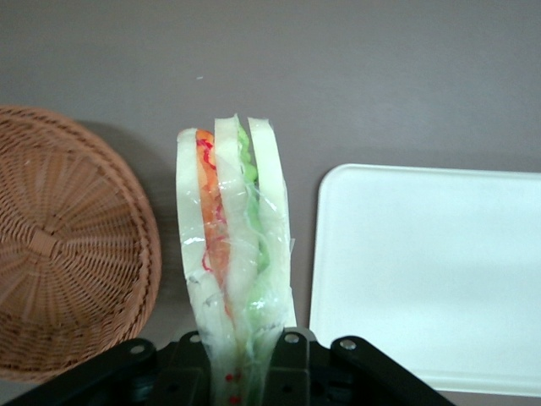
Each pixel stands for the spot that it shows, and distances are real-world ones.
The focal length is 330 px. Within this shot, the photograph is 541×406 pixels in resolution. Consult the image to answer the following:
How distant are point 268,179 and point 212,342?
0.07m

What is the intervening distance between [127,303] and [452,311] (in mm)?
381

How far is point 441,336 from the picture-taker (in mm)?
393

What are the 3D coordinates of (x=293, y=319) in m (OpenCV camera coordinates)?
(0.009, 0.048, 0.141)

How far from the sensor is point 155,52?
35.3cm

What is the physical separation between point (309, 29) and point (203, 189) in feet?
0.93

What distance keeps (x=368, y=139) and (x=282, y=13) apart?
163 mm

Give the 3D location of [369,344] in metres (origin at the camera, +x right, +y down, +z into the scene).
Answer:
(0.033, 0.047, 0.111)

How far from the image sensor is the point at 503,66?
13.76 inches

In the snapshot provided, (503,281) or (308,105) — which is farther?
(503,281)

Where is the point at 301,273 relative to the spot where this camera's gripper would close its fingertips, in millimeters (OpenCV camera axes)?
(46, 26, 223)

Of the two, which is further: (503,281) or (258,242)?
(503,281)

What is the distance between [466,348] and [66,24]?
23.10 inches

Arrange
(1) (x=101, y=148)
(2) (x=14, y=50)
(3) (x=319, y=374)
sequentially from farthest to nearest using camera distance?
(2) (x=14, y=50), (1) (x=101, y=148), (3) (x=319, y=374)

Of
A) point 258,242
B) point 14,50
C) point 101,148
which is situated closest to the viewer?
point 258,242

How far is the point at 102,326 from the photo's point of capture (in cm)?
37.8

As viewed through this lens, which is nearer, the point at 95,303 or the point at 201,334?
the point at 201,334

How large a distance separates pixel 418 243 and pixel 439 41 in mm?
220

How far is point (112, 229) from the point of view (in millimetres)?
366

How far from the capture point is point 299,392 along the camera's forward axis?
84 millimetres

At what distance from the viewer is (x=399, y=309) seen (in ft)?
1.27

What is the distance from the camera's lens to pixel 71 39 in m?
0.35

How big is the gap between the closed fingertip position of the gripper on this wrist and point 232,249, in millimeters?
51

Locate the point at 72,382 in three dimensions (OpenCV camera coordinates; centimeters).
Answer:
(-5.8, 5.0, 9.4)

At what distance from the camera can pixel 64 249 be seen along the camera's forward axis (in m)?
0.37

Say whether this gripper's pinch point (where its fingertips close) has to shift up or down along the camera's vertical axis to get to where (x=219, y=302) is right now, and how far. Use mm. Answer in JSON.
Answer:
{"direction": "up", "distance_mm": 18}

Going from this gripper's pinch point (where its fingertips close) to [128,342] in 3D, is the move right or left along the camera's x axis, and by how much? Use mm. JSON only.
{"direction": "left", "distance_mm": 38}
